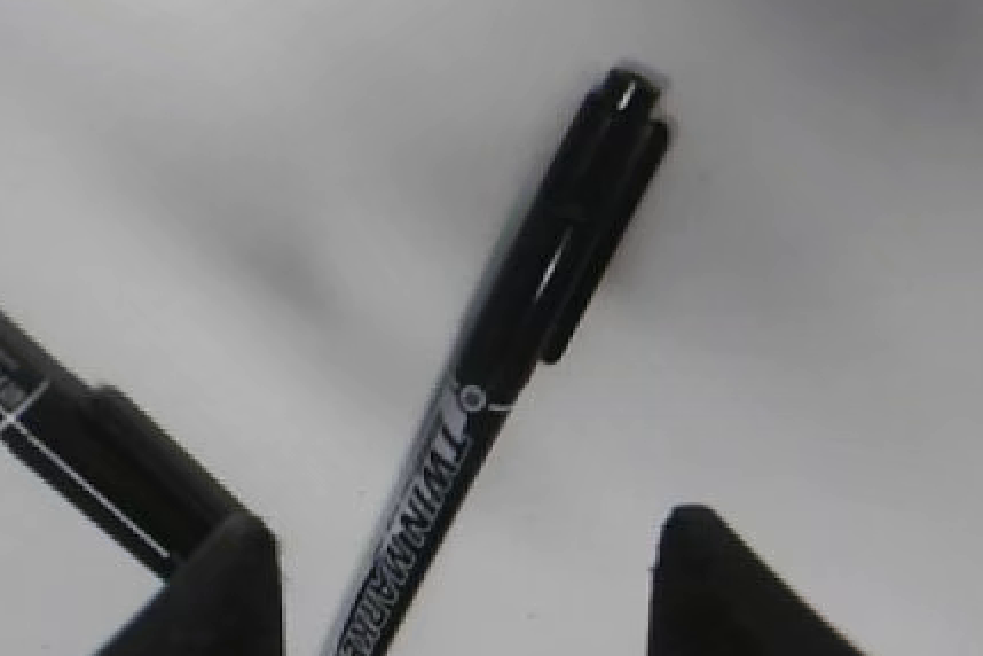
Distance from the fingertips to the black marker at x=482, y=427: 0.045 m.
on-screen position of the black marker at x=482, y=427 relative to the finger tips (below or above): Above.
